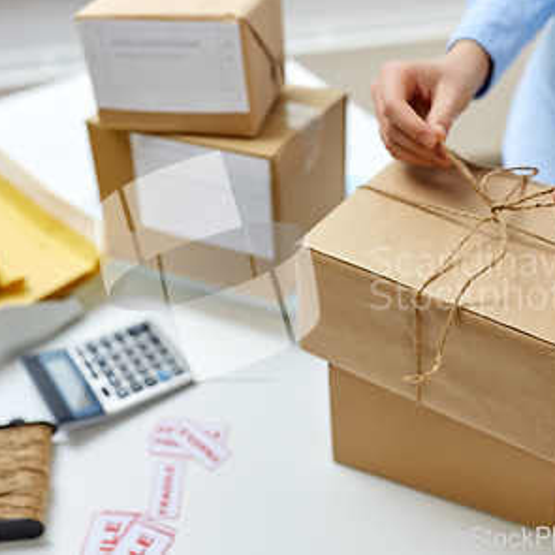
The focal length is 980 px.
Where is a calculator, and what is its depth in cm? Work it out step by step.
Location: (108, 373)
Opposite edges: (38, 388), (183, 358)
Size in the image = √((183 − 38)² + (388 − 358)²) = 148 px
True size ≈ 13.0 cm
Distance from the camera = focal length × true size ÷ size in the image = 980 × 13.0 ÷ 148 = 86.1 cm
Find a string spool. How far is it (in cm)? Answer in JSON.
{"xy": [6, 484], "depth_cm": 75.0}
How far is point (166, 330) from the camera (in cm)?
91.2
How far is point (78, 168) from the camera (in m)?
1.173
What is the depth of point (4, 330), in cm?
87.6
